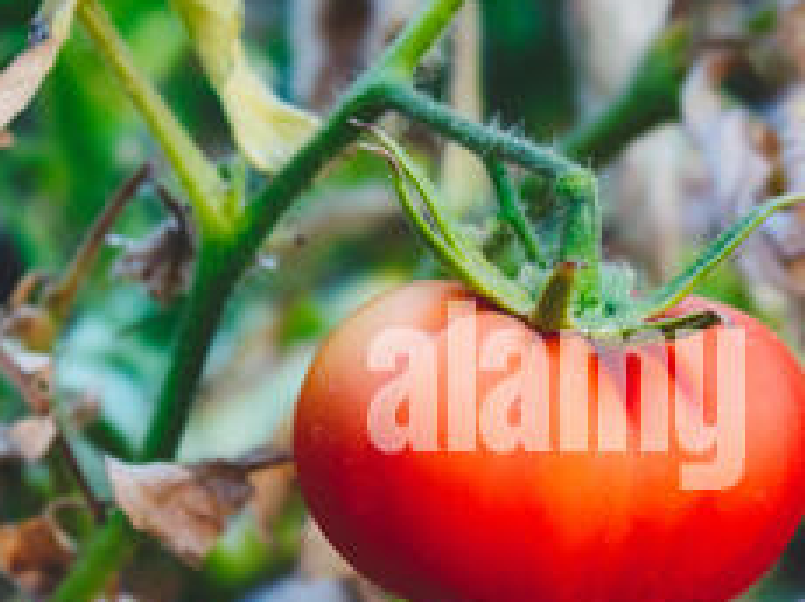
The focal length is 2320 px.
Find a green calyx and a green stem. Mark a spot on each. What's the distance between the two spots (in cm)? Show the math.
Green calyx: pixel (579, 257), depth ≈ 31.4 cm
Green stem: pixel (159, 117), depth ≈ 35.7 cm
Difference across the image ≈ 6.9 cm
Depth difference = 35.7 − 31.4 = 4.3 cm
Straight-line distance = √(difference across the image² + depth difference²) = √(6.9² + 4.3²) = 8.1 cm
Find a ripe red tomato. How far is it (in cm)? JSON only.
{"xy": [568, 481], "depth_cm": 30.2}
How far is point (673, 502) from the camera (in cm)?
30.6
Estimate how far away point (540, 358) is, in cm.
30.5
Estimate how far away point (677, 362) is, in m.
0.31
